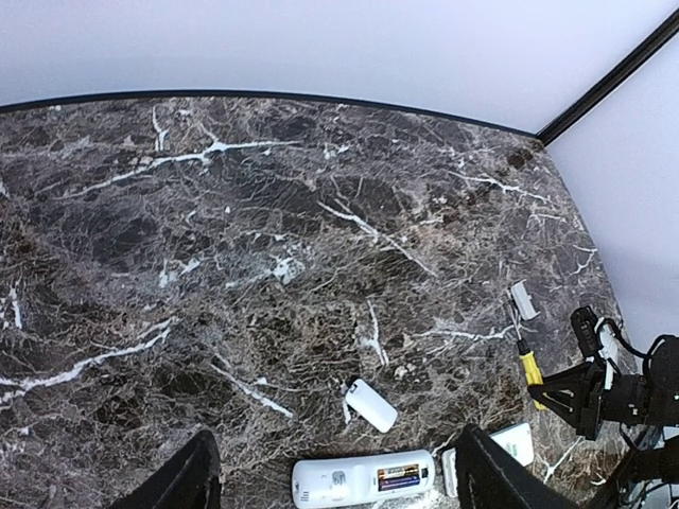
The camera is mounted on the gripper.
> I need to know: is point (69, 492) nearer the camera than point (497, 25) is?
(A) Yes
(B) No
A
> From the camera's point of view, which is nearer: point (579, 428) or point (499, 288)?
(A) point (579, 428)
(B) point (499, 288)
A
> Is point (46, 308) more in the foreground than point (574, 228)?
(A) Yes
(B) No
A
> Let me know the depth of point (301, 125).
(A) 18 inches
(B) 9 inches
A
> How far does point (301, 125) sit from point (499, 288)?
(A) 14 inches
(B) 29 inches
A
